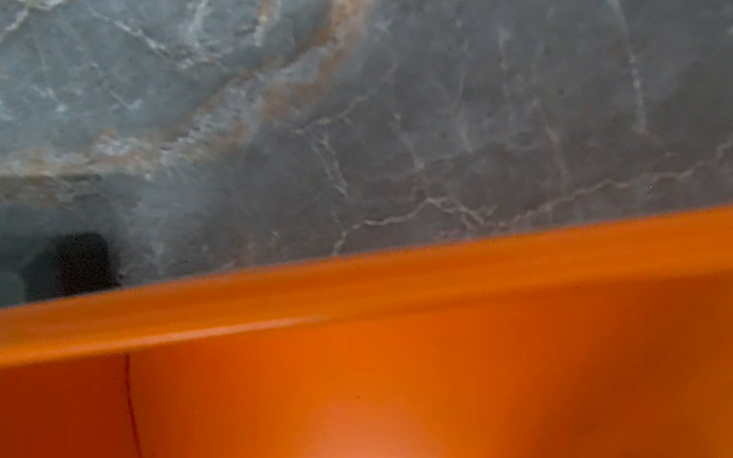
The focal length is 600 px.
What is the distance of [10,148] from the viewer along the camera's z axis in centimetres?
13.9

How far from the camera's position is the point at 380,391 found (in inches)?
4.44

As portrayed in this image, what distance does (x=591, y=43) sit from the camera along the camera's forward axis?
0.340 ft

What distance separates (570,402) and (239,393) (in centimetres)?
6.5

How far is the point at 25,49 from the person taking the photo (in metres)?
0.137

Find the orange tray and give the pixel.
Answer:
[468,270]

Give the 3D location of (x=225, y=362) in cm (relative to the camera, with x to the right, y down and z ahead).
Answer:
(-2.7, 2.5, 12.2)

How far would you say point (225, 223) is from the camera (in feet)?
0.412

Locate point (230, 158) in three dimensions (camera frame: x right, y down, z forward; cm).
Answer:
(-2.5, -1.2, 12.5)

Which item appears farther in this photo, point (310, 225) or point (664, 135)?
point (310, 225)

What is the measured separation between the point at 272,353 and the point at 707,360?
82 millimetres

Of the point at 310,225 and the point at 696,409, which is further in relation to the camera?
the point at 310,225

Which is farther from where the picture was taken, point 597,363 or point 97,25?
point 97,25

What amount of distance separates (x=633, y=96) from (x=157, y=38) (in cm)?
8.9

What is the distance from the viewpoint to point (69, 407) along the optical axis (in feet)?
0.373

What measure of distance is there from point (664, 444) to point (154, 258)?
0.106 metres

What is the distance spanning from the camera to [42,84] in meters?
0.136

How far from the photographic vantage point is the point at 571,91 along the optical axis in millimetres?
105
